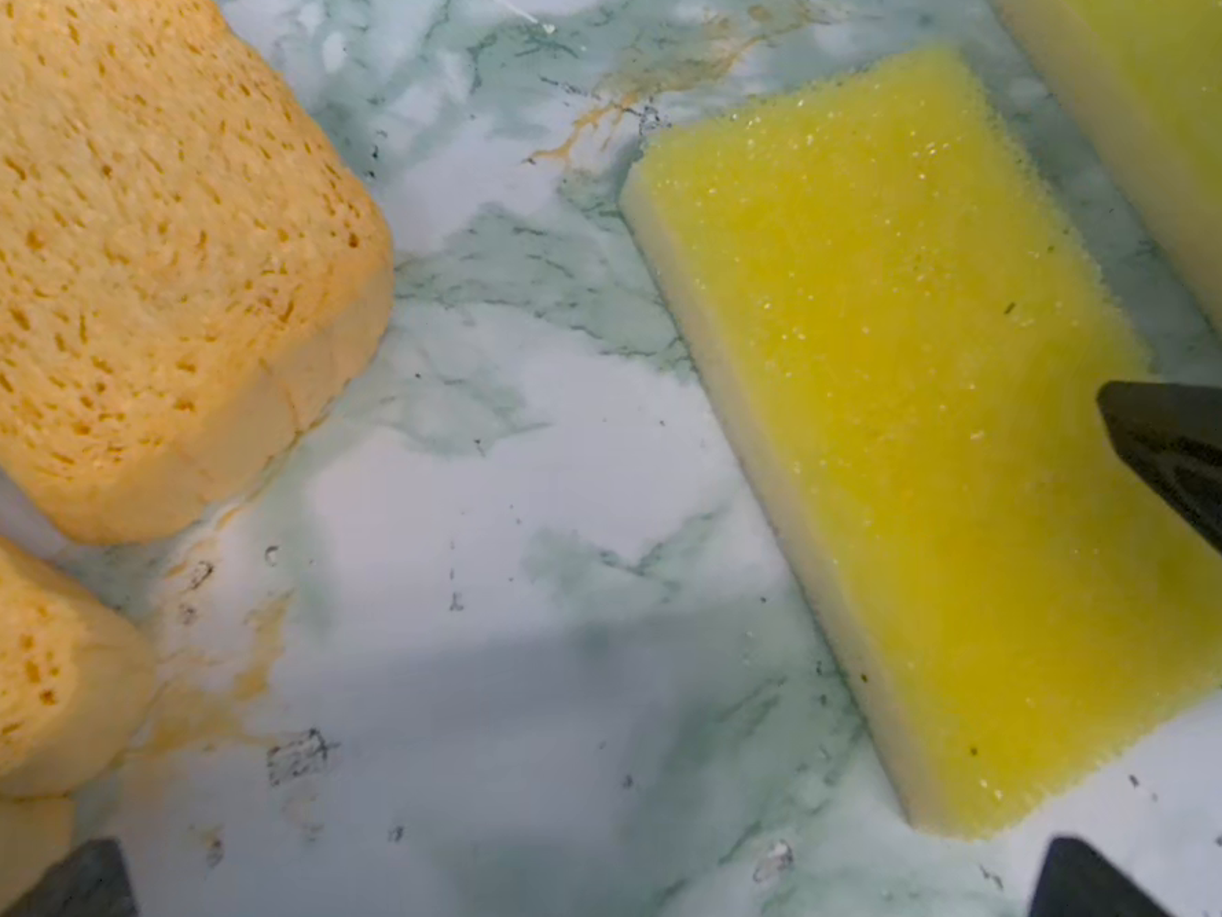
<question>For grasp planning: is the width of the bright yellow rectangular sponge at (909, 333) more than 0.03 m?</question>
<answer>Yes</answer>
<question>For the bright yellow rectangular sponge to end up horizontally centred in the image, which way sideways does it need to move?</question>
<answer>Left</answer>
